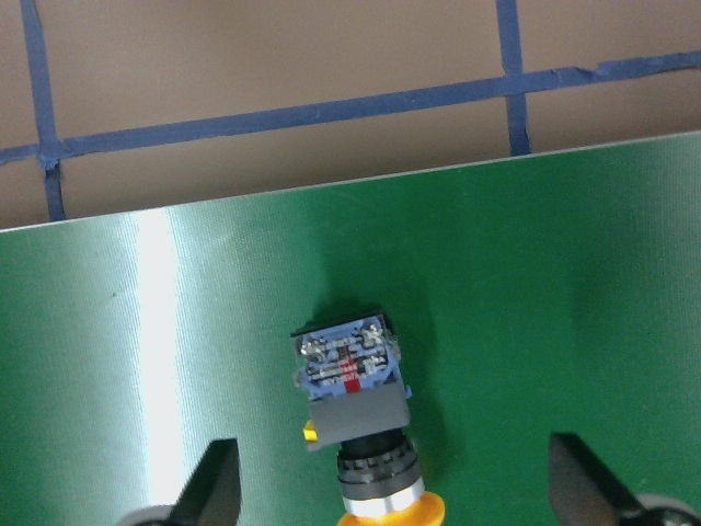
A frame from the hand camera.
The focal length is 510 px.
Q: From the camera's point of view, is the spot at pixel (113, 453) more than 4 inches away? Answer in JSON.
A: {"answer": true}
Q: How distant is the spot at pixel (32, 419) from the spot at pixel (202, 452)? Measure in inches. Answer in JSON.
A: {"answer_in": 2.8}
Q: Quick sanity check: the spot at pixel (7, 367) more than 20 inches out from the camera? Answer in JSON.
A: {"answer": false}
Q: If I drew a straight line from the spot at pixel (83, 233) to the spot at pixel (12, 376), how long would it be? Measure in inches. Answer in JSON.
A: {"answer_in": 2.7}
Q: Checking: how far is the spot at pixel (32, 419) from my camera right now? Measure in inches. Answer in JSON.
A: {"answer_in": 8.2}
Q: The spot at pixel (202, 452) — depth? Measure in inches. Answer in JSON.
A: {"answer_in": 8.1}
